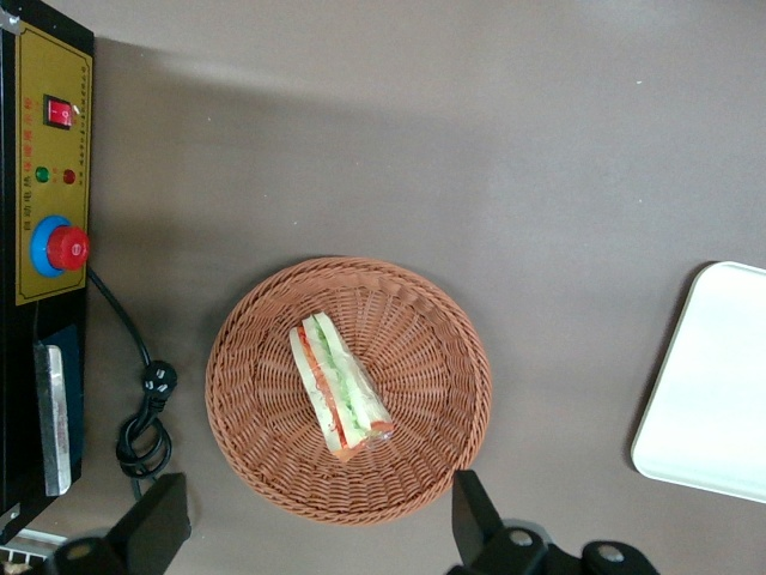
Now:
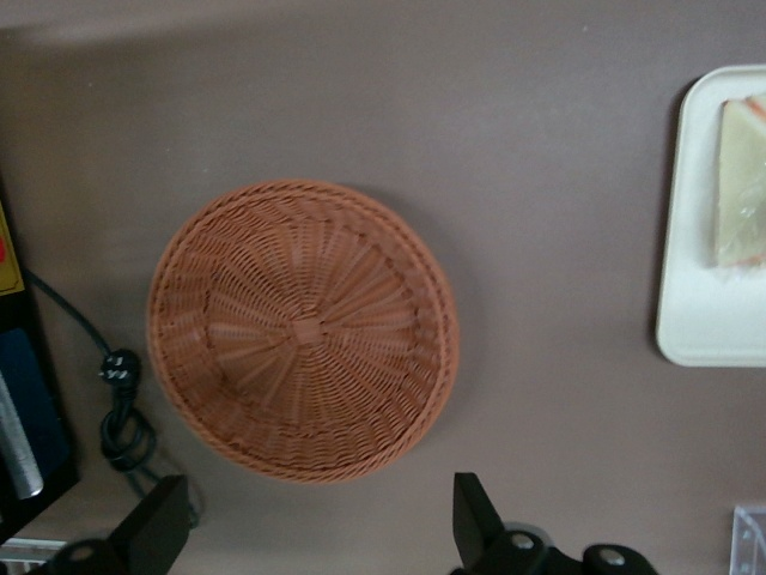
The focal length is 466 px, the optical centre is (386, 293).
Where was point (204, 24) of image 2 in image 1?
[332, 100]
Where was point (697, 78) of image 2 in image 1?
[711, 262]
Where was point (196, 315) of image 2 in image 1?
[252, 350]
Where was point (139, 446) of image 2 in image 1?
[155, 455]
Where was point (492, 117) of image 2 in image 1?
[552, 247]
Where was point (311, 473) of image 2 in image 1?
[327, 514]
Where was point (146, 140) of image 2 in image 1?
[247, 182]
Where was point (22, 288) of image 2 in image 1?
[83, 285]
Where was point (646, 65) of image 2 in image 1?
[677, 240]
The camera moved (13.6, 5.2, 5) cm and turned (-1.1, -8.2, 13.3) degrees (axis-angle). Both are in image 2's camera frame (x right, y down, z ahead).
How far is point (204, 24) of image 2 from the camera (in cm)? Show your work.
Same point in image 1: (332, 100)
Lens distortion: small
With the camera's turn undone = (332, 100) rotated by (1.1, 8.2, -13.3) degrees = (354, 102)
Parallax in x = 354 - 204 = 150 px
Pixels from centre = 354 - 386 = -32 px
Depth = (focal length · move right - pixels from centre · move ahead) / parallax = (466 · 13.6 - (-32) · 5) / 150 = (6337.6 - (-160)) / 150 = 6497.6 / 150 = 43.3 cm
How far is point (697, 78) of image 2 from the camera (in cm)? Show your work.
Same point in image 1: (711, 262)
Lens distortion: small
With the camera's turn undone = (711, 262) rotated by (1.1, 8.2, -13.3) degrees = (803, 157)
Parallax in x = 803 - 697 = 106 px
Pixels from centre = 803 - 386 = 417 px
Depth = (focal length · move right - pixels from centre · move ahead) / parallax = (466 · 13.6 - 417 · 5) / 106 = (6337.6 - 2085) / 106 = 4252.6 / 106 = 40.1 cm
